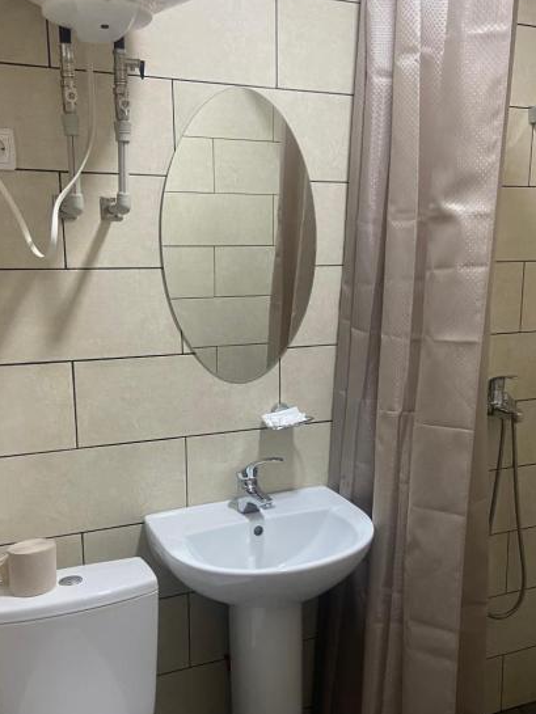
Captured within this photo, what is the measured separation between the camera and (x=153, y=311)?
1839 millimetres

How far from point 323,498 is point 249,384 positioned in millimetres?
366

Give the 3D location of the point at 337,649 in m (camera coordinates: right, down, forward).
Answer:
(0.19, 0.80, 2.04)

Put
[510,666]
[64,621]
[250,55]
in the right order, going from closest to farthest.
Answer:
[64,621], [250,55], [510,666]

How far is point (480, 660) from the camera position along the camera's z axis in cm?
186

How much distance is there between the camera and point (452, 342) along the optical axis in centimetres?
166

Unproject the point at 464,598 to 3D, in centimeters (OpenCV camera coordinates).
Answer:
(48, 59, 180)

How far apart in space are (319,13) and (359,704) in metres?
1.79

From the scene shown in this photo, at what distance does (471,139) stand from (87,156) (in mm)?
806

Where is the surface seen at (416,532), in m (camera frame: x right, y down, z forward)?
(0.35, 0.41, 1.75)

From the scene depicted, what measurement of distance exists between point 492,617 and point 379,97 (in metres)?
1.61

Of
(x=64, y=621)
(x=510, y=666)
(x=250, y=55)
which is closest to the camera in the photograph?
(x=64, y=621)

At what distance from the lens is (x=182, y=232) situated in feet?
6.07

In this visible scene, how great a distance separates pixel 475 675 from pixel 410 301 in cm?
96

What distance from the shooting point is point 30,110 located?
166cm

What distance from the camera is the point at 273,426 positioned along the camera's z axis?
193 centimetres

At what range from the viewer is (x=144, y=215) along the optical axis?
1.80 metres

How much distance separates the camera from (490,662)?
2.42 metres

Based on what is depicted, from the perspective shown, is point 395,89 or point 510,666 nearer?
point 395,89

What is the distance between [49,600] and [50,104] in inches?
41.7

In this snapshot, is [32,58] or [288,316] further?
[288,316]

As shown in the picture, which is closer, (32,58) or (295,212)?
(32,58)

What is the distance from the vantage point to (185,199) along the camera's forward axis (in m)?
1.84
